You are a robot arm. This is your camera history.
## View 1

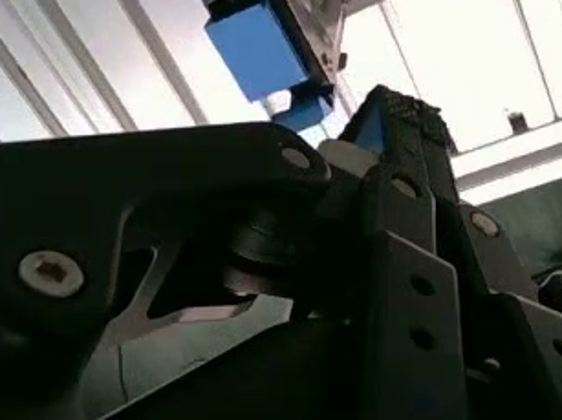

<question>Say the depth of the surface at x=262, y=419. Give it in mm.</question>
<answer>74</answer>
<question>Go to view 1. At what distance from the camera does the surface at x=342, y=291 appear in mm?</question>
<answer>102</answer>
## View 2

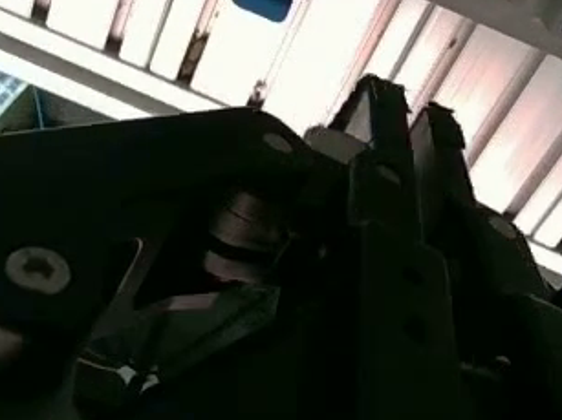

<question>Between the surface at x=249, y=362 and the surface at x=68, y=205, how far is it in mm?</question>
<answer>27</answer>
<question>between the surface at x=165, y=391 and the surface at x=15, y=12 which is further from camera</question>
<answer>surface at x=15, y=12</answer>
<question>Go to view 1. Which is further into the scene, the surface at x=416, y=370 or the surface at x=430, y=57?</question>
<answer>surface at x=430, y=57</answer>
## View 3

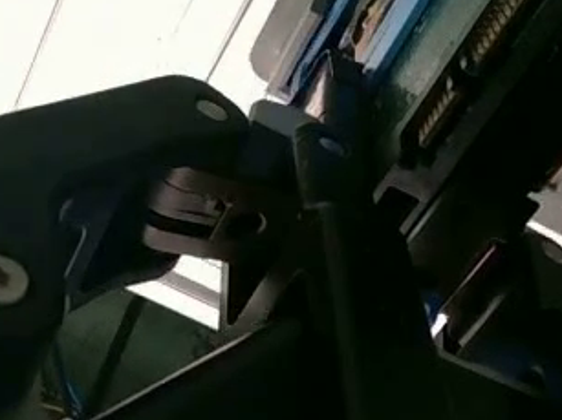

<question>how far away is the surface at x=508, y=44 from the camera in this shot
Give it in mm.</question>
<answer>105</answer>
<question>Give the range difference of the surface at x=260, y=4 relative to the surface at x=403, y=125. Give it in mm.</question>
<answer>156</answer>
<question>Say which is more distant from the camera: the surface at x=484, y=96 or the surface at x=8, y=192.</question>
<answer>surface at x=484, y=96</answer>
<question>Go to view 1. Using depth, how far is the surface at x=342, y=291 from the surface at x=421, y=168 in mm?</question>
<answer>43</answer>
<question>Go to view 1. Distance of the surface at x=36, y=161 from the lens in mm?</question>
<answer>87</answer>
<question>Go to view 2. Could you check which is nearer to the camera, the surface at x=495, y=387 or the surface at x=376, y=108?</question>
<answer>surface at x=495, y=387</answer>
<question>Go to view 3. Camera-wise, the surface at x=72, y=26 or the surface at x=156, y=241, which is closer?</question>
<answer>surface at x=156, y=241</answer>
